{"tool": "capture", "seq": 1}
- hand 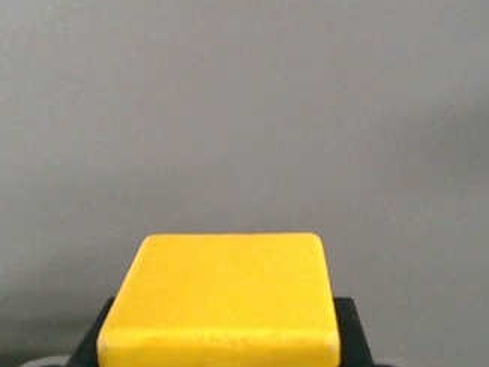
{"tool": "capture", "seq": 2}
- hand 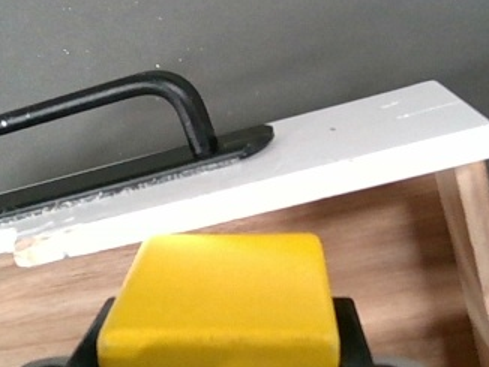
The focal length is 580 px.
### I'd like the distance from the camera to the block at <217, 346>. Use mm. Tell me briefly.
Estimated at 122 millimeters.

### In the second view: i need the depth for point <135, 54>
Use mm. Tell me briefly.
About 337 millimeters.

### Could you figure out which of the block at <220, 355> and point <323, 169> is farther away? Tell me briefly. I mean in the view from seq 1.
The more distant is point <323, 169>.

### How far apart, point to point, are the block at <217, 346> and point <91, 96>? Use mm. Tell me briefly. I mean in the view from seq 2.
Somewhere around 100 millimeters.

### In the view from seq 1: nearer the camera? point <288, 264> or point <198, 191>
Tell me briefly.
It's point <288, 264>.

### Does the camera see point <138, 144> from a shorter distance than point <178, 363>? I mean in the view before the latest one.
no

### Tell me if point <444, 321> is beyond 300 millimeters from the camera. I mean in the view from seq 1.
yes

